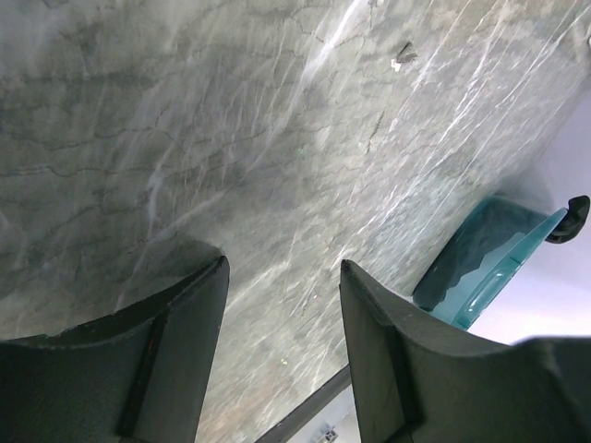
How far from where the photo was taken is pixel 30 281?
95 mm

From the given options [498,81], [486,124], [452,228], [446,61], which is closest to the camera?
[446,61]

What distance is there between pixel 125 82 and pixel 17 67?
2.0 centimetres

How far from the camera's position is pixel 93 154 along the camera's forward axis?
86mm

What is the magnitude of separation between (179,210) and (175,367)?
48mm

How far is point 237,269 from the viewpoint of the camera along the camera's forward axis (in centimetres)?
16.2

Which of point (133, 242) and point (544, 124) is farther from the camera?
point (544, 124)

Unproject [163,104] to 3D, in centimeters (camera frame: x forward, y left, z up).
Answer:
(9.1, 3.3, 3.0)

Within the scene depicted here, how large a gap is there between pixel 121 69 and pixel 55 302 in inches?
2.75

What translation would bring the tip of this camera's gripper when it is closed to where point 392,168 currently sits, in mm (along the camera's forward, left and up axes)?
(64, -64, 50)

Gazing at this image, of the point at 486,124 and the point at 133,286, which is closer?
the point at 133,286

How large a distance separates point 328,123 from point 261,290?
9.3 cm

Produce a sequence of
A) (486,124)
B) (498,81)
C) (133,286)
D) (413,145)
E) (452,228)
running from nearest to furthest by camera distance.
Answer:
(133,286) < (413,145) < (498,81) < (486,124) < (452,228)

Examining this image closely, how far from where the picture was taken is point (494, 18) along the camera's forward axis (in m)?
0.189

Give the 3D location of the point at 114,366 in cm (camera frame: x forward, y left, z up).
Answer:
(6.3, 3.2, -2.5)

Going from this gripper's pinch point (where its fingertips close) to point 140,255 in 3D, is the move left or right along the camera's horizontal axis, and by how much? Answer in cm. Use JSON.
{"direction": "left", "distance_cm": 4.4}

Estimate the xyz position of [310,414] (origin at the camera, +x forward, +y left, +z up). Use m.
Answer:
(0.528, -0.024, -0.281)

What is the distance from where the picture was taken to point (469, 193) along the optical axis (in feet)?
1.305

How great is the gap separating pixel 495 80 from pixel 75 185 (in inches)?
10.28

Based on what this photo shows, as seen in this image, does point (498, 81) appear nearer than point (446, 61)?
No

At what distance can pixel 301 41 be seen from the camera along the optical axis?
109 millimetres

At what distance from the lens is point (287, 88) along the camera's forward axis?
0.383 feet

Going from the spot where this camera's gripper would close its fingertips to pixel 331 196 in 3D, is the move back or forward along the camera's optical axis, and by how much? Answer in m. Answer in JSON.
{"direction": "forward", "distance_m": 0.032}

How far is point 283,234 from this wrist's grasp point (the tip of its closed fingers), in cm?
2.5

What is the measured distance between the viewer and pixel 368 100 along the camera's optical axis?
0.153m

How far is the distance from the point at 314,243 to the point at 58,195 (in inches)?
5.24

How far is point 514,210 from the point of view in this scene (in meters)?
0.464
